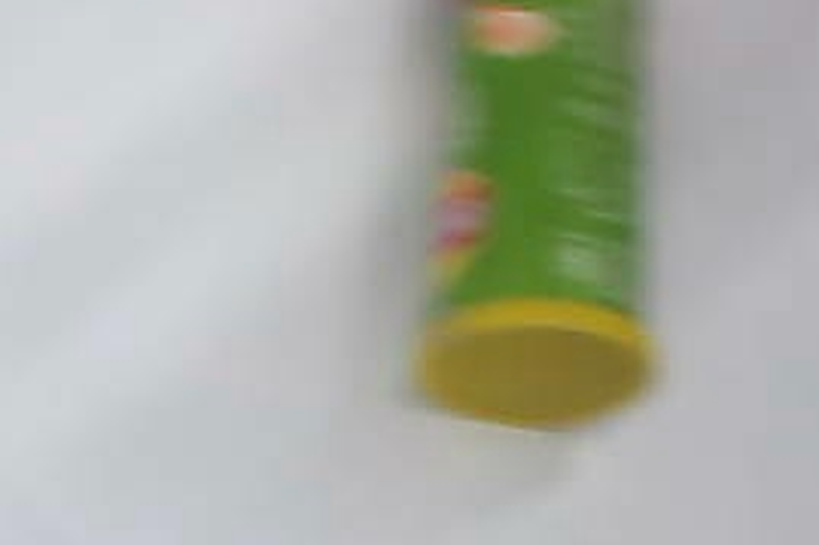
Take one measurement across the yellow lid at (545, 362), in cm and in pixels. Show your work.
Real span ≈ 6.3 cm
Edges: (421, 362), (650, 362)
Span in the image = 650 − 421 = 229 px
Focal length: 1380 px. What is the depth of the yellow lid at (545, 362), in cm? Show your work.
Distance from the camera = focal length × real span ÷ span in the image = 1380 × 6.3 ÷ 229 = 38.0 cm
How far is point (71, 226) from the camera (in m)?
0.453
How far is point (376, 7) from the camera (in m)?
0.509
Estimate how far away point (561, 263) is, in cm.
37.7
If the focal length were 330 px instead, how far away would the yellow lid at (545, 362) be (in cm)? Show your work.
Distance from the camera = focal length × real span ÷ span in the image = 330 × 6.3 ÷ 229 = 9.1 cm
